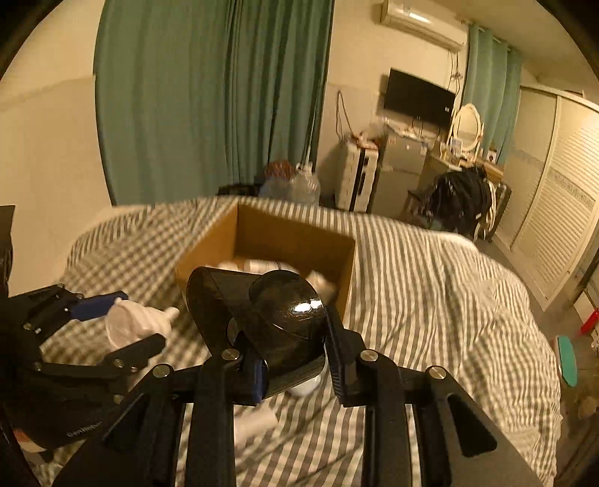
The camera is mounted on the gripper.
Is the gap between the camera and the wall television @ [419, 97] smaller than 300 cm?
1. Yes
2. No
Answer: 1. Yes
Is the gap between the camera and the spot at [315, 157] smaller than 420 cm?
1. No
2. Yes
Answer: 2. Yes
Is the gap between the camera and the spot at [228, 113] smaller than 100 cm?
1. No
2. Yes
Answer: 1. No
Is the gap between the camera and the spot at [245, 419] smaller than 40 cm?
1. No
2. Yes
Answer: 2. Yes
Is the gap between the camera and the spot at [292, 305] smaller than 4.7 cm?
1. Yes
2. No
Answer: 2. No
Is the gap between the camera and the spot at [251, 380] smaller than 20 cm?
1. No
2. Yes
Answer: 2. Yes
